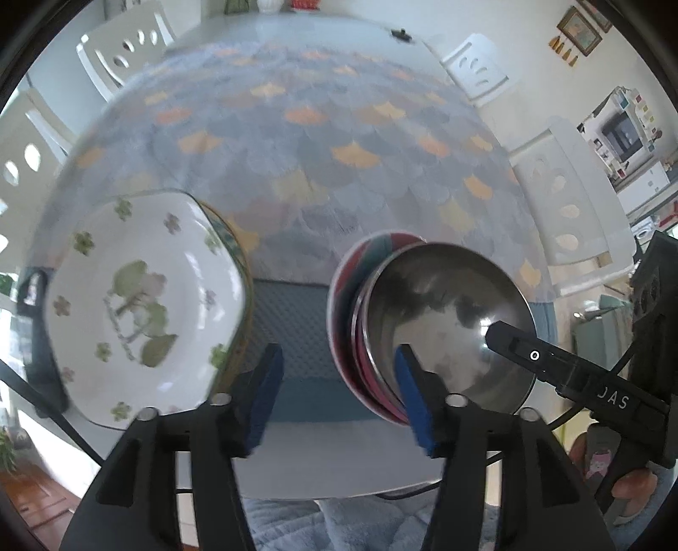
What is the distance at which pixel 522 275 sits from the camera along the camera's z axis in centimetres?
29.6

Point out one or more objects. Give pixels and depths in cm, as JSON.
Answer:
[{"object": "white flowered plate", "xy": [140, 297], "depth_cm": 17.0}, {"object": "steel bowl", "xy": [449, 322], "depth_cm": 17.2}, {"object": "scale-patterned cloth", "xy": [322, 140], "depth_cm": 29.1}]

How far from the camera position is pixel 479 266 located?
169mm

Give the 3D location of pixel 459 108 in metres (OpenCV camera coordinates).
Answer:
(0.264, -0.375, 0.422)

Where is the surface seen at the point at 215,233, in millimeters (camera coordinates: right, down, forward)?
(-89, -36, 174)

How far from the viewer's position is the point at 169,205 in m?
0.173

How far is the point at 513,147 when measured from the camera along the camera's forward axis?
0.436m

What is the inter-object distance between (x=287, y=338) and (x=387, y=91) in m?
0.443

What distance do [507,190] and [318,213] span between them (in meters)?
0.332

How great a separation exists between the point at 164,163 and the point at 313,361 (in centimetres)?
27.9

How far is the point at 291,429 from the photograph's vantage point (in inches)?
7.71

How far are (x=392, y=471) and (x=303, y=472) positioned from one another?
0.087m

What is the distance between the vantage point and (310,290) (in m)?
0.230

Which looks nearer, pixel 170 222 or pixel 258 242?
pixel 170 222

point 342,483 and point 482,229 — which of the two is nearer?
point 342,483

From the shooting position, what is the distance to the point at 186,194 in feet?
0.564

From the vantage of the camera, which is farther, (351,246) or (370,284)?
(351,246)

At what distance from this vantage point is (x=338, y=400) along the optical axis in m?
0.209
